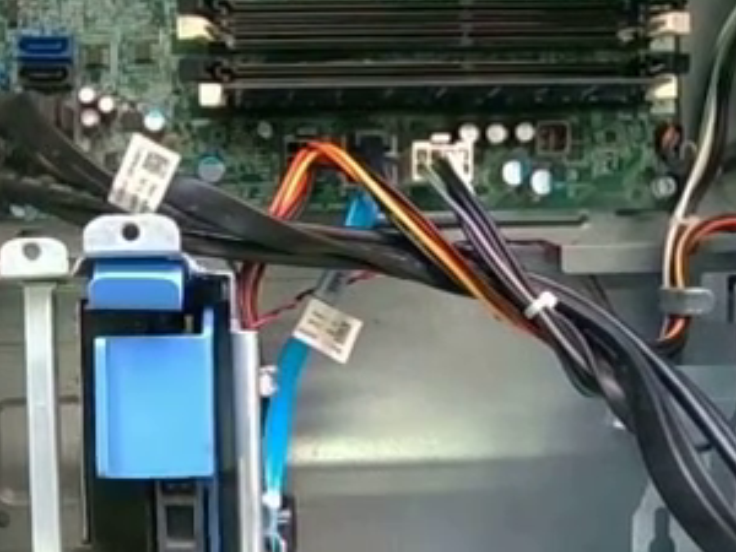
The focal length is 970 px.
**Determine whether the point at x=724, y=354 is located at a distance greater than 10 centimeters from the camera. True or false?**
true

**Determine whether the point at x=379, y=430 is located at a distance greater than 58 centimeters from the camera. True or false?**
false

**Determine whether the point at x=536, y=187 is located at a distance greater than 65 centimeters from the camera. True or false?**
false

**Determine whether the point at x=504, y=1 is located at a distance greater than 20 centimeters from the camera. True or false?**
true

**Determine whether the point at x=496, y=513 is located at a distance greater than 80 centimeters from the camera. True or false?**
false

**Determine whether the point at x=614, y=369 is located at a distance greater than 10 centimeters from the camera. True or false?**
true

